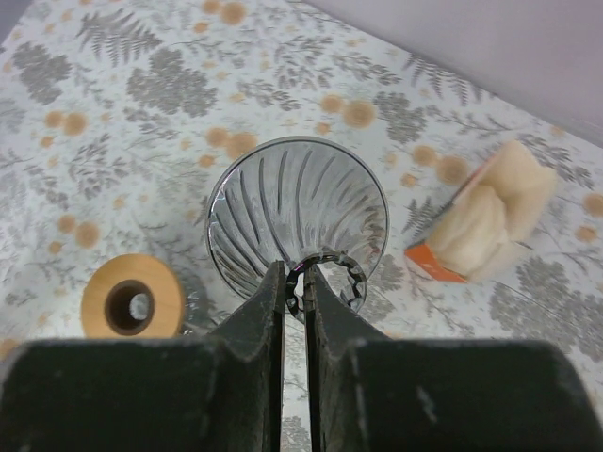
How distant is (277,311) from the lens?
0.097 metres

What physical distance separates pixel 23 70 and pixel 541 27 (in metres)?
0.753

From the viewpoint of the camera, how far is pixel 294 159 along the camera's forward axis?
0.670ft

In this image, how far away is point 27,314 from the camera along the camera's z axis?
53.9cm

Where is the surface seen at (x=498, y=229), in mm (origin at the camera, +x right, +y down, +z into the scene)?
(186, 2, 342)

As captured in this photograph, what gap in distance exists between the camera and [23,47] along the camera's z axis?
0.619 m

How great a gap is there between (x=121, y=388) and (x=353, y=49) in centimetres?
57.4

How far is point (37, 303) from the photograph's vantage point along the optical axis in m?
0.540

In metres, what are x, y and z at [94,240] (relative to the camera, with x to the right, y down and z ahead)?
(-0.304, 0.020, 0.542)

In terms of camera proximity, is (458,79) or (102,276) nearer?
(102,276)

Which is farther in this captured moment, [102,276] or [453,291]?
[453,291]

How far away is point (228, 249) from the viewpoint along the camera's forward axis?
20.1 centimetres

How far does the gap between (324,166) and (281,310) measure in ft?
0.410

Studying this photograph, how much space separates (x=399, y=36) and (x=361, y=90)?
0.091 m

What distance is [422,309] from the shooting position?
461mm

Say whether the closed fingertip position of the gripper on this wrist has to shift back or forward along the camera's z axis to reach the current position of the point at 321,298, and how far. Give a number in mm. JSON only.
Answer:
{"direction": "back", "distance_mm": 46}

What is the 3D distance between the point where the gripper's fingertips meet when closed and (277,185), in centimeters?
6.7

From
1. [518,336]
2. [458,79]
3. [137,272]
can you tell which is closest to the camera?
[137,272]

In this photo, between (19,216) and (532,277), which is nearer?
(532,277)

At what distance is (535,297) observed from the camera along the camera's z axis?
1.460 feet

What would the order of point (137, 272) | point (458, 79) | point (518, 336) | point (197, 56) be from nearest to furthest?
1. point (137, 272)
2. point (518, 336)
3. point (458, 79)
4. point (197, 56)

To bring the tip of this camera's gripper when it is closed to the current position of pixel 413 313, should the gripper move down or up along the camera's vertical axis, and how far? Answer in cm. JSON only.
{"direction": "down", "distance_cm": 9.0}

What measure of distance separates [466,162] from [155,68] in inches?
19.00

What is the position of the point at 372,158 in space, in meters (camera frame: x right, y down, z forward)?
(0.099, -0.093, 0.501)

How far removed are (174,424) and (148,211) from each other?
0.551 metres

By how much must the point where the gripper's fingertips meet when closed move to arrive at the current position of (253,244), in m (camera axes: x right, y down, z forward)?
(-0.022, -0.008, 0.048)

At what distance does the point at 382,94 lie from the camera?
20.18 inches
